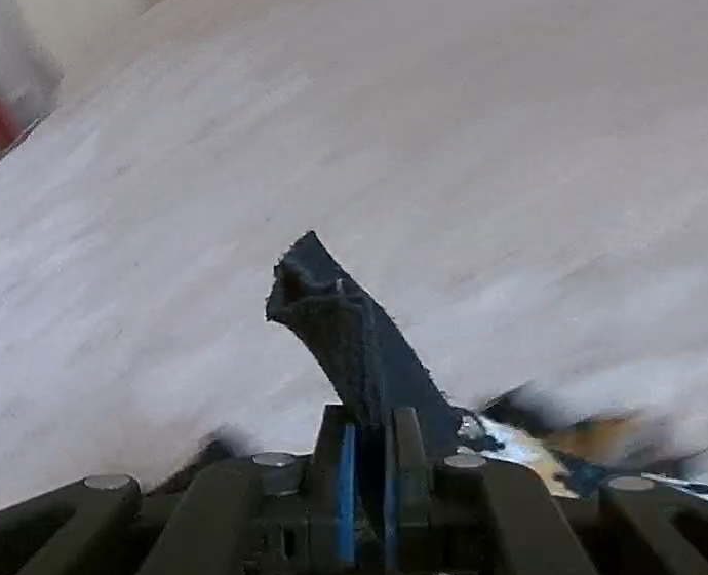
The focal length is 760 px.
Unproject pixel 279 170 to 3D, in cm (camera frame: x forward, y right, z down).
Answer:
(67.2, -6.7, -10.4)

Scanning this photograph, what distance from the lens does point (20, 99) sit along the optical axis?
1.39 meters

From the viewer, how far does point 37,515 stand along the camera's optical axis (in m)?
0.08

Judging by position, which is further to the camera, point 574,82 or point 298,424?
point 574,82

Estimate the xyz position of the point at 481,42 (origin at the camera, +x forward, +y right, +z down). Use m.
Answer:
(0.667, 0.117, -0.224)

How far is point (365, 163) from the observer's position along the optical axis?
0.61m

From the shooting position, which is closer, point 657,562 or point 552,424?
point 657,562

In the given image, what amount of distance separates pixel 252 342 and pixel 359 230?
11.5 centimetres

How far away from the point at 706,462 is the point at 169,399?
34.7 centimetres

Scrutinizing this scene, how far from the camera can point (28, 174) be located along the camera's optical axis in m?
0.97

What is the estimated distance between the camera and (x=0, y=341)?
67.7 cm

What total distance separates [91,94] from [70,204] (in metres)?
0.32

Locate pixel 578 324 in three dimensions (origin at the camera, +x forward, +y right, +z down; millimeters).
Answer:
(395, 120, 20)

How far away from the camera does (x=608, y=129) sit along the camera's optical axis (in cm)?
50.5

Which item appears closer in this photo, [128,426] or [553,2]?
[128,426]

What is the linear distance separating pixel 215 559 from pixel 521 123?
0.52 meters

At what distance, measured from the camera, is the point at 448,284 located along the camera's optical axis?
0.47 m

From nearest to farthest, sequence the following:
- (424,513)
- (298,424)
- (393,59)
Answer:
1. (424,513)
2. (298,424)
3. (393,59)

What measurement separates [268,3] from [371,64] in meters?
0.32

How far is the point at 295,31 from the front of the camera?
34.40 inches

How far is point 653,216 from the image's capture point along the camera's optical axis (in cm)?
42.8

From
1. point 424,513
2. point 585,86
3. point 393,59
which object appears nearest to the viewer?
point 424,513

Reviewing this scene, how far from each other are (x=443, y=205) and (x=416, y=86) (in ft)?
0.61
